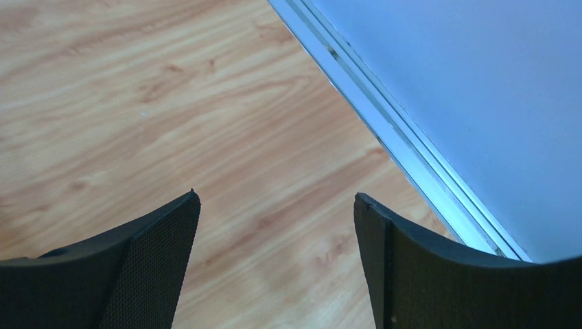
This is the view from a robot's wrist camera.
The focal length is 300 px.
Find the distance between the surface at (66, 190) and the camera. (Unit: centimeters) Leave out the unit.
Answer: 24.4
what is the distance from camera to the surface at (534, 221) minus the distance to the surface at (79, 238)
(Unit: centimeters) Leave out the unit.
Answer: 8.0
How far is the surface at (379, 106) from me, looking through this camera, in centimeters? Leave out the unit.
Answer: 35.2
